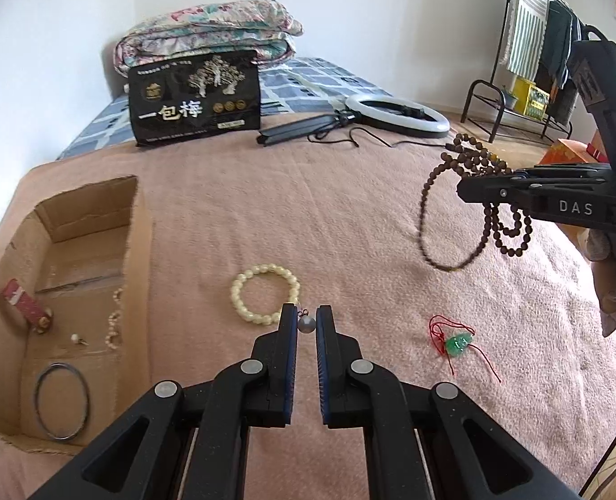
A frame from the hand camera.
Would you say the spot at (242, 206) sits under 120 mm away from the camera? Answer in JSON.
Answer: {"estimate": false}
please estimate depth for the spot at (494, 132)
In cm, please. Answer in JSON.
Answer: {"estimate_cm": 140.3}
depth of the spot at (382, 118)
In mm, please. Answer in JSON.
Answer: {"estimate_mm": 490}
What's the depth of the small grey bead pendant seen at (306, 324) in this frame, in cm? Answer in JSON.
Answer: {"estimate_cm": 11.9}
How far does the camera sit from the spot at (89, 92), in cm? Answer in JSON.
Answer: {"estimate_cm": 58.3}
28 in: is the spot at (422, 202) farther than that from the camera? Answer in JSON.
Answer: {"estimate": false}
